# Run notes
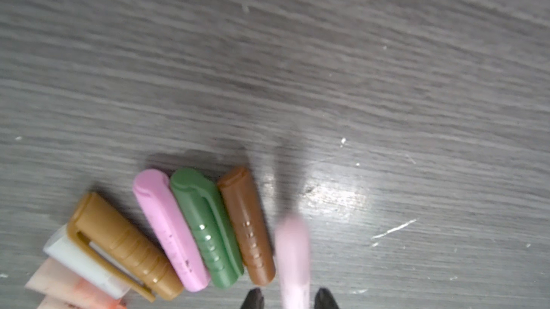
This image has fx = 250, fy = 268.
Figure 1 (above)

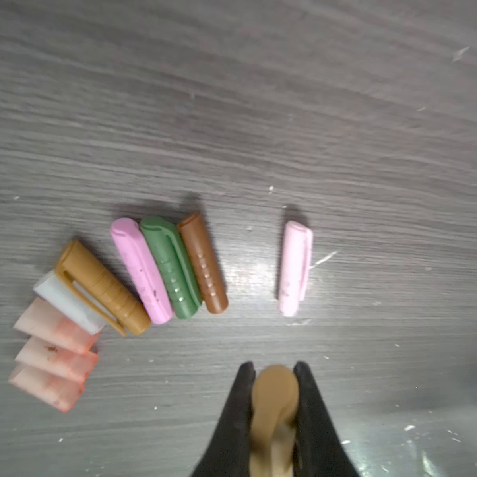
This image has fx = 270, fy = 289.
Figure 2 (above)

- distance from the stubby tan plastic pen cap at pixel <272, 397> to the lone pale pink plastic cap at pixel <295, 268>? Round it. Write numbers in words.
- Nine centimetres
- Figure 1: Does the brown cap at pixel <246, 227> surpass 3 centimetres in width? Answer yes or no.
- No
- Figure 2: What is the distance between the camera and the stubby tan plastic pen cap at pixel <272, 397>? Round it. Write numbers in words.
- Seven centimetres
